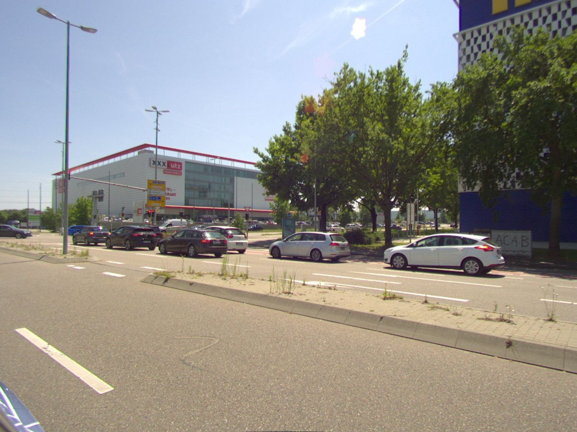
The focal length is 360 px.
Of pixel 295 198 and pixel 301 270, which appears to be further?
pixel 295 198

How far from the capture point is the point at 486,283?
1043cm

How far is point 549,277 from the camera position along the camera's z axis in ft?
42.6

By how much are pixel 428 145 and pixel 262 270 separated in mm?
18570

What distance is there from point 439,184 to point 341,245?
53.9 feet

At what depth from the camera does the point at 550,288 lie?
31.1ft

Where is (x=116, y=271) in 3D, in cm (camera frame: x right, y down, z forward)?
(-545, 170, 1138)

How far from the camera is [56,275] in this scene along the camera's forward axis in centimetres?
1040

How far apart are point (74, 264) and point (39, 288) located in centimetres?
527

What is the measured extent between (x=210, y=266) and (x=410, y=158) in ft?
59.9

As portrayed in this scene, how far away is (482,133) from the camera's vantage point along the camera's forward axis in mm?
20334

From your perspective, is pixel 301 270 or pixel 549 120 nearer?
pixel 301 270

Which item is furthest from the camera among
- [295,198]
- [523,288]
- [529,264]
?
[295,198]

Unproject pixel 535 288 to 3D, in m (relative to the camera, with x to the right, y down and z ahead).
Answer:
(6.61, 1.88, 9.63)

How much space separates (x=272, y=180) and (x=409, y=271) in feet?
82.5

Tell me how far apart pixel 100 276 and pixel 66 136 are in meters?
8.71

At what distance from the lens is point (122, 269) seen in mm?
11746

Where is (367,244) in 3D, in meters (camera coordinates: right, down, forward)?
(6.89, 2.46, 31.49)

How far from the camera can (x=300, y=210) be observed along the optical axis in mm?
37427

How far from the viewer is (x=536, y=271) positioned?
1547cm

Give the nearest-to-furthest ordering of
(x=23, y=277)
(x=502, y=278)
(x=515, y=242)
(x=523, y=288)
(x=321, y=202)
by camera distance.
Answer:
(x=523, y=288), (x=23, y=277), (x=502, y=278), (x=515, y=242), (x=321, y=202)

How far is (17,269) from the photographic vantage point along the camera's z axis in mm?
11844
